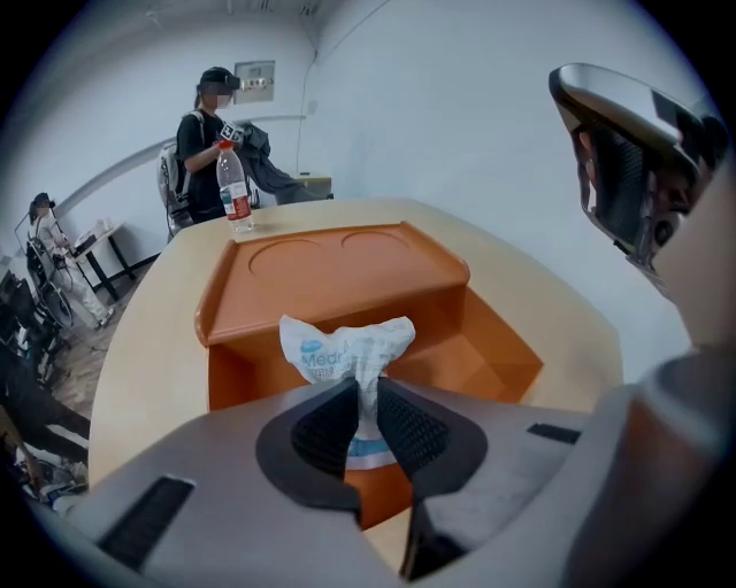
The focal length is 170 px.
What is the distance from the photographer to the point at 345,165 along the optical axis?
1.311 metres

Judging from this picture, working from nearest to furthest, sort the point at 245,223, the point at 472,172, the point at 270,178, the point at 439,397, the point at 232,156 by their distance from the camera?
the point at 439,397 → the point at 232,156 → the point at 245,223 → the point at 472,172 → the point at 270,178

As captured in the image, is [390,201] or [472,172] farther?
[390,201]

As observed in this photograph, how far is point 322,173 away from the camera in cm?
175.8

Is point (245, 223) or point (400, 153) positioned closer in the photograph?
point (245, 223)

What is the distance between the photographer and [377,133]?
864 millimetres

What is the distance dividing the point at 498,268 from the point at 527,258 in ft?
0.700

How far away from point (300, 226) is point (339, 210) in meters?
0.186

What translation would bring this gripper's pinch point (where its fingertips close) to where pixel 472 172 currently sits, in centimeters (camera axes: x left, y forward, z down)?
(-40.4, 43.0, -53.1)

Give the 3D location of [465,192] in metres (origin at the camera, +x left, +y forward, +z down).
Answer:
(-0.403, 0.599, -0.419)

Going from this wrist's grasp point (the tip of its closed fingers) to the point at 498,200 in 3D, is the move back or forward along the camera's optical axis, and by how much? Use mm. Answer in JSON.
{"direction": "forward", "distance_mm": 388}

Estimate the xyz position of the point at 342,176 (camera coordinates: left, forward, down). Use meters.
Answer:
(0.231, 1.424, -1.095)

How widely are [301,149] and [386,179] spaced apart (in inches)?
65.82

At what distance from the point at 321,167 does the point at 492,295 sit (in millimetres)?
2200

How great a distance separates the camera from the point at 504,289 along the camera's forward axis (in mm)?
285

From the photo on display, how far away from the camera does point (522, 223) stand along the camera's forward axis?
45.4 centimetres

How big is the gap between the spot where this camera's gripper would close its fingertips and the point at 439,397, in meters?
0.047

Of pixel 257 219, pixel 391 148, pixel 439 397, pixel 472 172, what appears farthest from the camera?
pixel 391 148

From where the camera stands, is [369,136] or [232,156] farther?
[369,136]

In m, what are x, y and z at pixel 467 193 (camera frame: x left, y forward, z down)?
(-0.409, 0.593, -0.411)

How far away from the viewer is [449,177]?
0.631 m

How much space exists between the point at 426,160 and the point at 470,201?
0.316 m

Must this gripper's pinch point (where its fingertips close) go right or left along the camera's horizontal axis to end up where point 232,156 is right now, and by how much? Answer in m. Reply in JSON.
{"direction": "left", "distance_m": 0.316}

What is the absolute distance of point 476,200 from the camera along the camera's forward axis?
1.874ft

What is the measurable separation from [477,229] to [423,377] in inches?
24.80

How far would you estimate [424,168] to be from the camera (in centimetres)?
71.3

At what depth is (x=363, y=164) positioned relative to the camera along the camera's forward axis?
1.095 metres
